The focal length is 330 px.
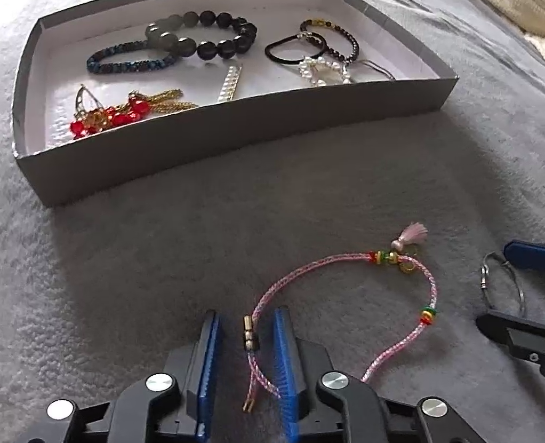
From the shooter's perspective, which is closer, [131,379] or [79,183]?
[131,379]

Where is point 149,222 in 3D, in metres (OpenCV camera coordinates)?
(-0.055, 0.000, 0.141)

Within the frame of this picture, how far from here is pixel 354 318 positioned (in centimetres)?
13.2

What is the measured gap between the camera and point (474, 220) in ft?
0.583

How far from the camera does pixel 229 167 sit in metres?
0.165

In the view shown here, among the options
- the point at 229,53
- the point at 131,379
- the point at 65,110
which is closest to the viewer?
the point at 131,379

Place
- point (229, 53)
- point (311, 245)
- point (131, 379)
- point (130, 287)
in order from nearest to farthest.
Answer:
point (131, 379), point (130, 287), point (311, 245), point (229, 53)

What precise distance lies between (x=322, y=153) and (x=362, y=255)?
0.065 metres

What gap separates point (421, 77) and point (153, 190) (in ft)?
0.780

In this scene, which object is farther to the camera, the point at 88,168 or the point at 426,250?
the point at 426,250

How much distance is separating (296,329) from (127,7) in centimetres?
28.5

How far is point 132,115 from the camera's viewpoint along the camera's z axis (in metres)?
0.166

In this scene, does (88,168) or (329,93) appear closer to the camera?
(88,168)

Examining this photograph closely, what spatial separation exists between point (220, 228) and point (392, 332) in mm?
89

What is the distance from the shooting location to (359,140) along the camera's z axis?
0.636 feet

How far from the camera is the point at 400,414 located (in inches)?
2.74

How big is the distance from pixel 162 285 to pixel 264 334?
4.6 centimetres

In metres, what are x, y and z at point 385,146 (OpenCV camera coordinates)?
(0.072, -0.048, 0.196)

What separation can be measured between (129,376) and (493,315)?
167mm

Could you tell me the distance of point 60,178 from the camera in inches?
4.86

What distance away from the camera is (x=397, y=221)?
165 mm

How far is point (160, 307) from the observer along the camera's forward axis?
0.397ft

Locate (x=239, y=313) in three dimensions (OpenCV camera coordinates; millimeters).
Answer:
(-13, 36, 126)
